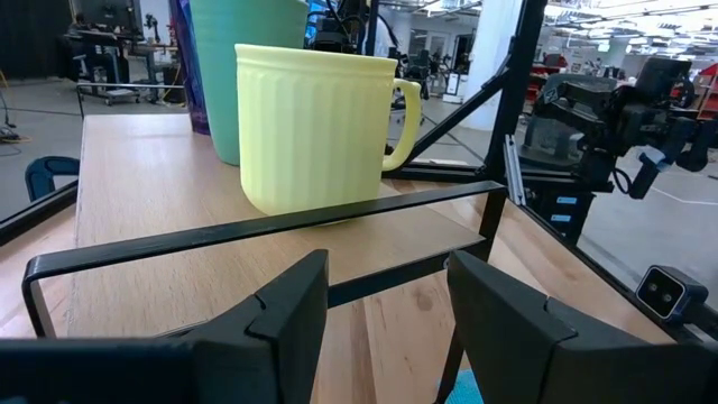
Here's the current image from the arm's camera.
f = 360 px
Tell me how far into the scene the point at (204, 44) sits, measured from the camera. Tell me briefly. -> The z-distance from the camera to the point at (204, 44) is 0.247 meters.
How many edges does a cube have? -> A cube has twelve edges.
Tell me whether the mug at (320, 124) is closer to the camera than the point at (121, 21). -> yep
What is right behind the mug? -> A tall green cup stands right behind the mug.
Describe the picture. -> A gripper's dark jaws reach toward a wooden shelf with a black metal frame that holds drinkware, with a large workspace and robotic equipment in the background.
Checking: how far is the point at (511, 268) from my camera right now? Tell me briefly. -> The range from the camera to the point at (511, 268) is 0.475 meters.
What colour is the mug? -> The mug is pale yellow.
